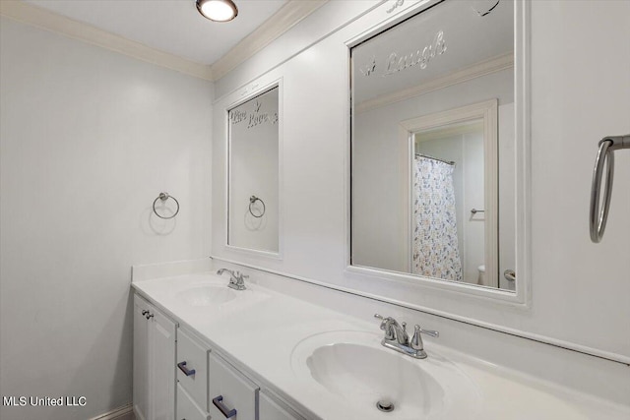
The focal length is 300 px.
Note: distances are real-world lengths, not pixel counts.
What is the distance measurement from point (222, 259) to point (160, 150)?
0.90 meters

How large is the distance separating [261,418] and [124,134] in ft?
6.33

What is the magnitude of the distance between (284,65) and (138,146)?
1153 mm

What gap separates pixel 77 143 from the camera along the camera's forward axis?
6.06 feet

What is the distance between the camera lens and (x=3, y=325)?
64.4 inches

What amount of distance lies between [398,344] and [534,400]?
15.2 inches

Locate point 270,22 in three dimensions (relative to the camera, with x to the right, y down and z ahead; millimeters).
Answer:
(-261, -1094, 1774)

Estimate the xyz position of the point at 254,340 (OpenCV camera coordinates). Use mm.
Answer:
(-220, 475, 1107)

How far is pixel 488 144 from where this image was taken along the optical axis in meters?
1.01

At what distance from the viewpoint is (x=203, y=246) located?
93.9 inches

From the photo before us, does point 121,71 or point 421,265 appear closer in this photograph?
point 421,265

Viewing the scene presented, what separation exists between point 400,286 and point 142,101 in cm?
205

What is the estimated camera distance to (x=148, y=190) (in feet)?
6.93

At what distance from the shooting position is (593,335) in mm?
768

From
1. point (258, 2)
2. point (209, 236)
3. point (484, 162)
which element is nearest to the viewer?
point (484, 162)

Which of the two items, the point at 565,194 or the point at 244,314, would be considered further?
the point at 244,314

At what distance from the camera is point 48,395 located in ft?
5.74

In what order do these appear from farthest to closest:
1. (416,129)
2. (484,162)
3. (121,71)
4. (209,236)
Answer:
(209,236) > (121,71) > (416,129) > (484,162)

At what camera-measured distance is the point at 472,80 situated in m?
1.05

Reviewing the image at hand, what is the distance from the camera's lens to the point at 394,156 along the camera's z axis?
1301 mm

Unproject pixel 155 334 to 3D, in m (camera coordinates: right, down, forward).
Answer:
(-0.86, 0.67, 1.63)

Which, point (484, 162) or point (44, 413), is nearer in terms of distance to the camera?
point (484, 162)

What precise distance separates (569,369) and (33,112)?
2.62 m
